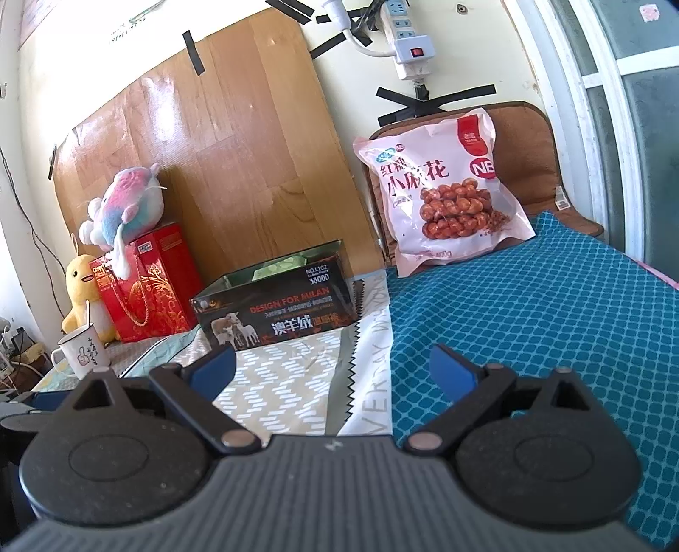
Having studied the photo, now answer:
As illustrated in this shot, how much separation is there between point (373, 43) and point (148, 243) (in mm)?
544

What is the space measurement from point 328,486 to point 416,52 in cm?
54.0

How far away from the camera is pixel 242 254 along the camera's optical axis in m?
0.609

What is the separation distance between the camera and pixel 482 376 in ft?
0.284

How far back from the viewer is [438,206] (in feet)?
1.372

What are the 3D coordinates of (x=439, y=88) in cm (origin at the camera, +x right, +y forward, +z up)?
(19.5, 47.1, 32.7)

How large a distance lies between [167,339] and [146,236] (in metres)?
0.191

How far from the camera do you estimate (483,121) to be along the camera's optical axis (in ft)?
1.452

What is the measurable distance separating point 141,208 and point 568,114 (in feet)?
2.632

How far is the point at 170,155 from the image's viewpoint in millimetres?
556

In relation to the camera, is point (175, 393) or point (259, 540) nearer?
point (259, 540)

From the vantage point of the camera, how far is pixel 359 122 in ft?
1.673

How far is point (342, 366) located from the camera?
0.939 feet

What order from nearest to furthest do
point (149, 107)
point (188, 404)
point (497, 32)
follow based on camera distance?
point (188, 404) < point (497, 32) < point (149, 107)

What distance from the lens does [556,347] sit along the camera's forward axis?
20.1 cm

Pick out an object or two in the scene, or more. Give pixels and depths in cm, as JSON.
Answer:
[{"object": "brown padded cushion", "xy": [531, 140], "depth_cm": 46.0}, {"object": "blue diamond-patterned bedding", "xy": [531, 340], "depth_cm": 22.3}]

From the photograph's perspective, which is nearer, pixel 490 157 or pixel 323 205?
pixel 490 157

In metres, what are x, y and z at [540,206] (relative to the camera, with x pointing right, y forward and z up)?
(0.386, 0.482, 0.125)
